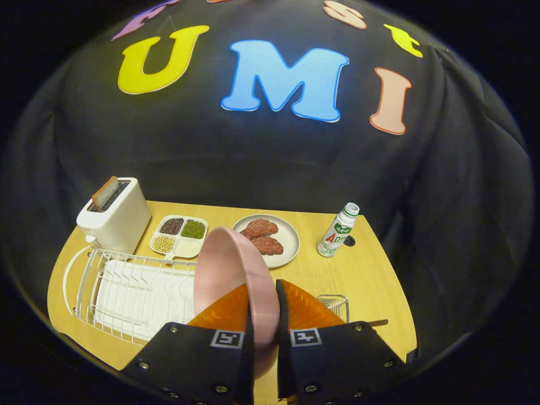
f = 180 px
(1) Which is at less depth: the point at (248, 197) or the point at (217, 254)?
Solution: point at (217, 254)
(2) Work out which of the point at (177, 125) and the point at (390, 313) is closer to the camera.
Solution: point at (390, 313)
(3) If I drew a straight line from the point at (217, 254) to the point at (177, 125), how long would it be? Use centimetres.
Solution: 47.0
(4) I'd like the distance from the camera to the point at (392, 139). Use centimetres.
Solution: 51.9
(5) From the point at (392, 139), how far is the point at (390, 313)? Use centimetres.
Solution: 64.1
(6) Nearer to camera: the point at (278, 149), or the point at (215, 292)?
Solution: point at (215, 292)
